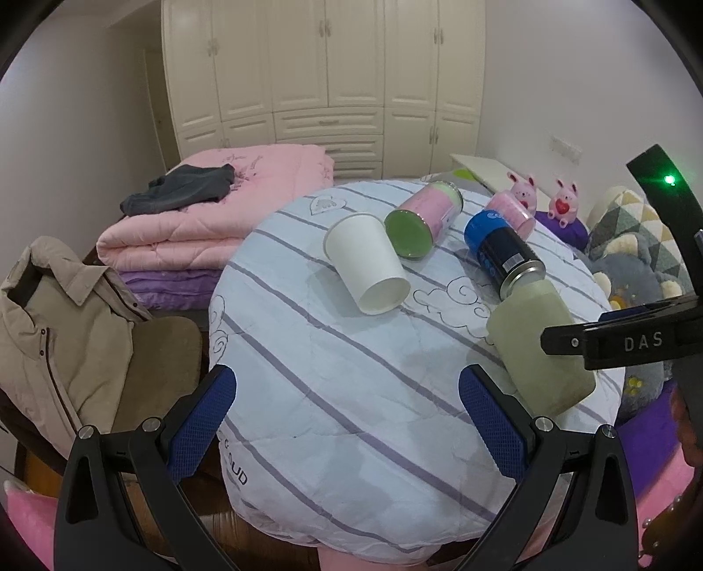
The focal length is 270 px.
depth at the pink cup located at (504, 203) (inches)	14
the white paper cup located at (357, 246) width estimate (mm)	58
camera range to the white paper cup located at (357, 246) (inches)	10
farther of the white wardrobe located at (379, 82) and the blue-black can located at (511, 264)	white wardrobe
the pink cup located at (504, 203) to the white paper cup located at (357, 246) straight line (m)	0.26
